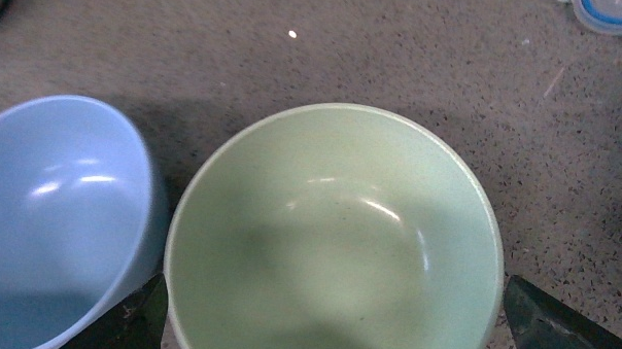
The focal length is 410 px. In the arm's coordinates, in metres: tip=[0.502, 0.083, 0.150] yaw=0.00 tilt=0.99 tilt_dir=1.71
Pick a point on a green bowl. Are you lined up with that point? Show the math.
Green bowl: pixel (335, 255)
Going straight down, the gripper lands at: (356, 338)
Error right in the image ≈ -0.009 m
Error up in the image ≈ 0.040 m
Image right, in the arm's axes = (cos(yaw), sin(yaw)) = (cos(0.00), sin(0.00)) = (1.000, 0.000)
Image up, in the arm's axes = (-sin(yaw), cos(yaw)) = (0.000, 1.000)
Move = error right × image right + error up × image up = -0.009 × (1.000, 0.000) + 0.040 × (0.000, 1.000) = (-0.009, 0.040) m
Goal = tip + move = (0.502, 0.083) + (-0.009, 0.040) = (0.493, 0.123) m
Length of the move = √((-0.009)² + 0.040²) = 0.041 m
Lined up (within 0.02 m)? 0.041 ≥ 0.02, so no
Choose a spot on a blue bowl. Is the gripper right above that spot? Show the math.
Blue bowl: pixel (67, 208)
Going straight down, the gripper lands at: (356, 338)
Error right in the image ≈ -0.171 m
Error up in the image ≈ 0.076 m
Image right, in the arm's axes = (cos(yaw), sin(yaw)) = (cos(0.00), sin(0.00)) = (1.000, 0.000)
Image up, in the arm's axes = (-sin(yaw), cos(yaw)) = (0.000, 1.000)
Move = error right × image right + error up × image up = -0.171 × (1.000, 0.000) + 0.076 × (0.000, 1.000) = (-0.171, 0.076) m
Goal = tip + move = (0.502, 0.083) + (-0.171, 0.076) = (0.331, 0.159) m
Length of the move = √((-0.171)² + 0.076²) = 0.187 m
Lined up (within 0.02 m)? 0.187 ≥ 0.02, so no
